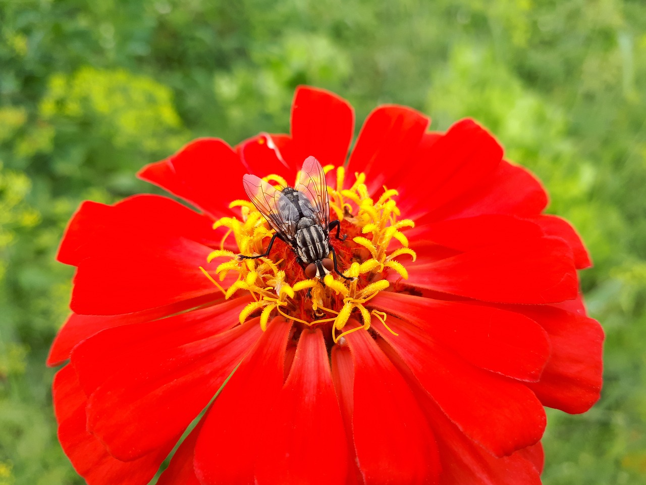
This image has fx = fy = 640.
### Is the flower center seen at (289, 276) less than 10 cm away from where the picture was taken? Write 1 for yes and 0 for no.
1

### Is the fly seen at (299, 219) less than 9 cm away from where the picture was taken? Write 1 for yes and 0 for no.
1

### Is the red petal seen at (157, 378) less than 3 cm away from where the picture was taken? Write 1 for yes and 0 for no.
0

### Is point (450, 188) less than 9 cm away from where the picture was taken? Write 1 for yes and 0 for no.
1

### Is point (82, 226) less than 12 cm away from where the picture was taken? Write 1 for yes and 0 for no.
1

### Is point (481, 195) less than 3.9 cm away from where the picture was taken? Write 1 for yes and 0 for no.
0

